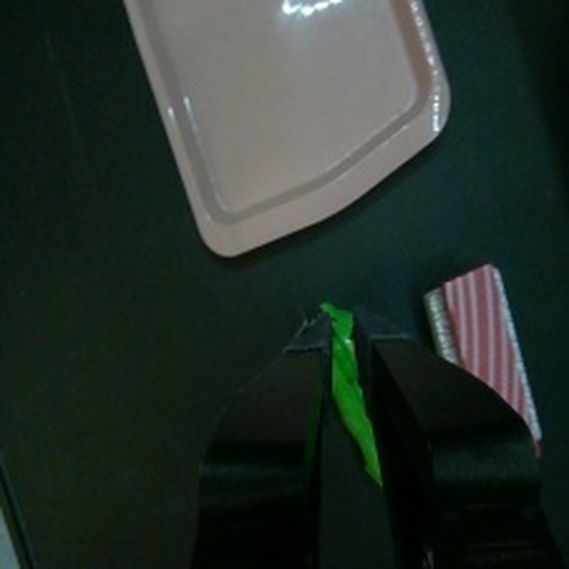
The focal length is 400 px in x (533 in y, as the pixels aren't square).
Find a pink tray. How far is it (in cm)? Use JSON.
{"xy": [293, 89], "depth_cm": 23.7}
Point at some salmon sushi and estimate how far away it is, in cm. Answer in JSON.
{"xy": [487, 346], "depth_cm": 19.9}
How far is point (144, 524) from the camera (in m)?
0.239
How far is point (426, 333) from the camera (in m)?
0.229
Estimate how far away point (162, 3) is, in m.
0.244
